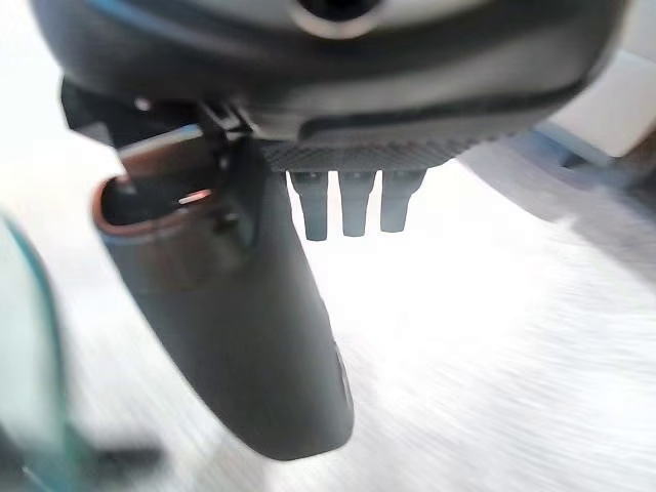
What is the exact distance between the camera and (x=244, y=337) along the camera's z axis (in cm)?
6.9

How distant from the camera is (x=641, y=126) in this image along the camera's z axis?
44.5 cm

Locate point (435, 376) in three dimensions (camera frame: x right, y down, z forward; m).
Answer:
(0.145, 0.165, 0.423)

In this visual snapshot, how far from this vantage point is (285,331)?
7.3 cm

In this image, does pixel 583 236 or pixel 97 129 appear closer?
pixel 97 129

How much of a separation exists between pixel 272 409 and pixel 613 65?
24.36 inches

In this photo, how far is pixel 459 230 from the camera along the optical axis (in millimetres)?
566

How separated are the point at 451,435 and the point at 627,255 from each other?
406mm

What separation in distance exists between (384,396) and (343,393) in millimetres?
359

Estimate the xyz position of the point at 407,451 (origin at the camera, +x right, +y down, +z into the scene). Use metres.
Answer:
(0.096, 0.237, 0.376)

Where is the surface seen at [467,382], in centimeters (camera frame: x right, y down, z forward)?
(18.5, 16.9, 41.2)

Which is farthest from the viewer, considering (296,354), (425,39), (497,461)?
(497,461)

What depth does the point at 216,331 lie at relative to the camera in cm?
6.6

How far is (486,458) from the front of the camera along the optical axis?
0.36m

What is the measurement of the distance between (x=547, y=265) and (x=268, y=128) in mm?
578

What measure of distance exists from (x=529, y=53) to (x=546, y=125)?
2.205 feet

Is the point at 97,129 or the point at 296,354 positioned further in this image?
the point at 296,354

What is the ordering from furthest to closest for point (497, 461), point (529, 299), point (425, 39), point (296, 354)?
1. point (529, 299)
2. point (497, 461)
3. point (296, 354)
4. point (425, 39)

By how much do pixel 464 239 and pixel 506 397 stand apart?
26.2 cm

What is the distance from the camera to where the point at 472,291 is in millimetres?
492

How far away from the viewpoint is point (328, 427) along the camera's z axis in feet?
0.30

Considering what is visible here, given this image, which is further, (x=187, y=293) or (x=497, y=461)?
(x=497, y=461)

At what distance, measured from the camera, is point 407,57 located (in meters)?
0.04
